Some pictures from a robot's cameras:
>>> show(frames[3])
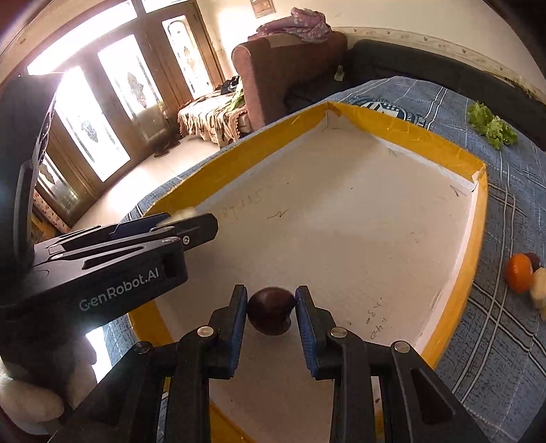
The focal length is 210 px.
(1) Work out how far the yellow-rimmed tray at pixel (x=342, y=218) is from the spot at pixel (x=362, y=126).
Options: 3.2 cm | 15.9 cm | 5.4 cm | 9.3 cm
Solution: 15.9 cm
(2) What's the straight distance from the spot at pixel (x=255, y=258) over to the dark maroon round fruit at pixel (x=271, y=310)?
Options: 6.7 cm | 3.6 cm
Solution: 6.7 cm
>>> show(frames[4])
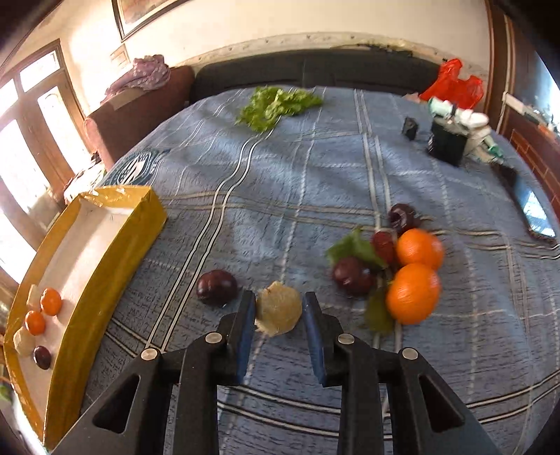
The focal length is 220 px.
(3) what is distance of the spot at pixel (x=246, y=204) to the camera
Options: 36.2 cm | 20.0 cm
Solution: 20.0 cm
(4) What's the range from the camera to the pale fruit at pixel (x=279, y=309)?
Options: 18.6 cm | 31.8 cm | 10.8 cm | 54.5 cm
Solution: 10.8 cm
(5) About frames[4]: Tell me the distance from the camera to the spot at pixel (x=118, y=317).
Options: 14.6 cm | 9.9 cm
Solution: 14.6 cm
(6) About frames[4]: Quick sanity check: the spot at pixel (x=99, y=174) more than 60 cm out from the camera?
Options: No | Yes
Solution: Yes
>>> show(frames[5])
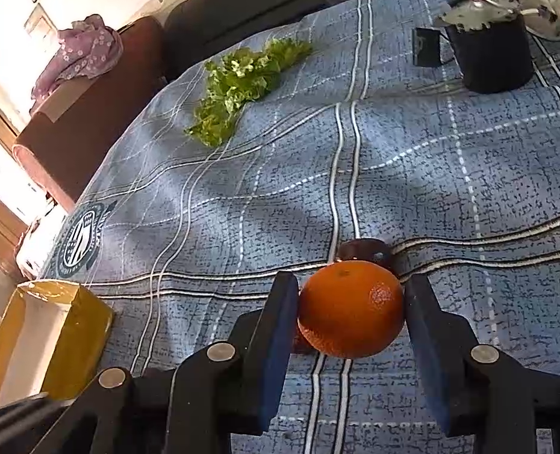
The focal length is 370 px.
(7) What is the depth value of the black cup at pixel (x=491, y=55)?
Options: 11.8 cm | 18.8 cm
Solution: 18.8 cm
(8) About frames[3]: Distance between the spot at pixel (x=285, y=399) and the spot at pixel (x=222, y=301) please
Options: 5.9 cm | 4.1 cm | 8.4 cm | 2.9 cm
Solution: 8.4 cm
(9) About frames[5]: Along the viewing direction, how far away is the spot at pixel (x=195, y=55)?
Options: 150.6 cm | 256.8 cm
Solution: 150.6 cm
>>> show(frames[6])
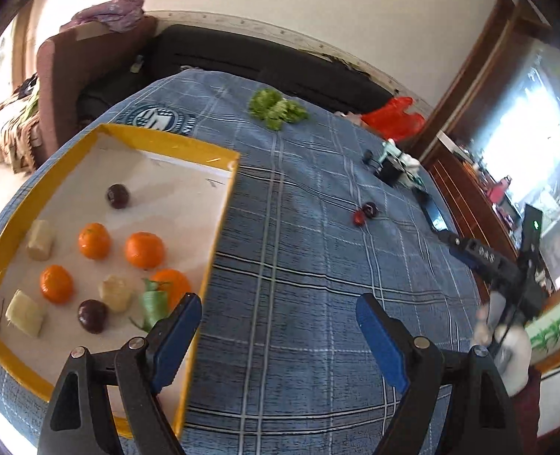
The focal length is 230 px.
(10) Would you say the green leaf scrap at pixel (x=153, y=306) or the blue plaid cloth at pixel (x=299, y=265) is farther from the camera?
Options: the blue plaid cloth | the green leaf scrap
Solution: the blue plaid cloth
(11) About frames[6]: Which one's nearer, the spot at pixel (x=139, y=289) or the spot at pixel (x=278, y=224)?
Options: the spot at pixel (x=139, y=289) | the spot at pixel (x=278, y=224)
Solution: the spot at pixel (x=139, y=289)
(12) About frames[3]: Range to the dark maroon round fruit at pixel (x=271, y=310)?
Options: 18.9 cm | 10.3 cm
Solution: 10.3 cm
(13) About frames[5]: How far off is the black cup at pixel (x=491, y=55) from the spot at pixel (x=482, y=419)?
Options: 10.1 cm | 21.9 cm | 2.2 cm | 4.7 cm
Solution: 21.9 cm
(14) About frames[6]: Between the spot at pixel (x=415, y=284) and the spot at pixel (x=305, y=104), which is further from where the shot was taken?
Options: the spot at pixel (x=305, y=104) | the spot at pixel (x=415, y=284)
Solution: the spot at pixel (x=305, y=104)
